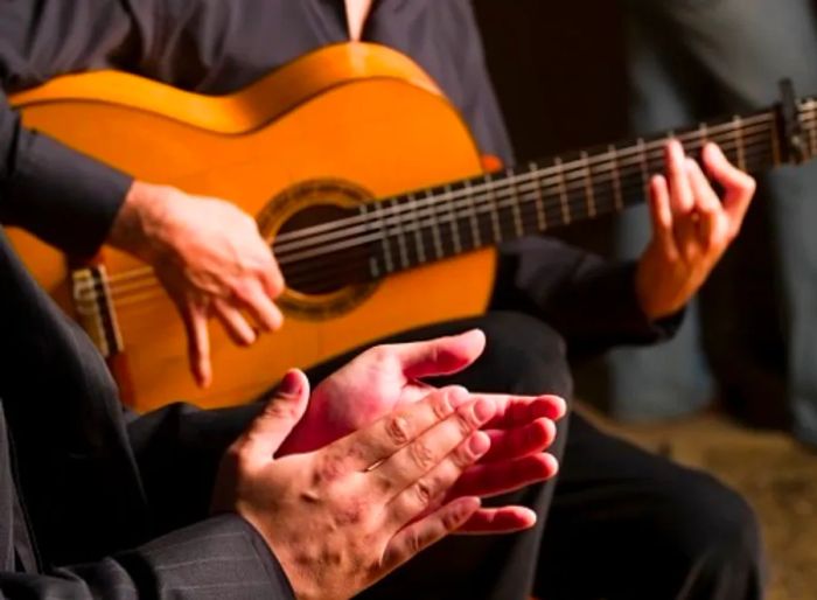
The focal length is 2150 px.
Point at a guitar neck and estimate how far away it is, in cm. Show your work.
Position in the image: (560, 192)
Edge pixels: (378, 241), (812, 121)
Apparent size = sqrt((812 - 378)^2 + (241 - 121)^2) = 450 px
Actual size: about 39.0 cm
Depth = focal length * actual size / apparent size = 2150 * 39.0 / 450 = 186.3 cm
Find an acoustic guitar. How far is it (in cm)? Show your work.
Position in the image: (333, 207)
Edge pixels: (18, 242), (811, 148)
Apparent size = sqrt((811 - 18)^2 + (242 - 148)^2) = 799 px
Actual size: about 67.0 cm
Depth = focal length * actual size / apparent size = 2150 * 67.0 / 799 = 180.3 cm
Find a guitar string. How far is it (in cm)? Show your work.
Position in the image: (614, 155)
Edge pixels: (114, 277), (810, 118)
Apparent size = sqrt((810 - 114)^2 + (277 - 118)^2) = 714 px
Actual size: about 61.9 cm
Depth = focal length * actual size / apparent size = 2150 * 61.9 / 714 = 186.4 cm
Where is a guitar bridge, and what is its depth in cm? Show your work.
Position in the image: (97, 308)
Edge pixels: (83, 267), (111, 356)
Apparent size = sqrt((111 - 83)^2 + (356 - 267)^2) = 93 px
Actual size: about 7.5 cm
Depth = focal length * actual size / apparent size = 2150 * 7.5 / 93 = 173.4 cm
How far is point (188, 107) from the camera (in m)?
1.763
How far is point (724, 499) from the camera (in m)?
1.716
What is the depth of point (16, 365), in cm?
139.0
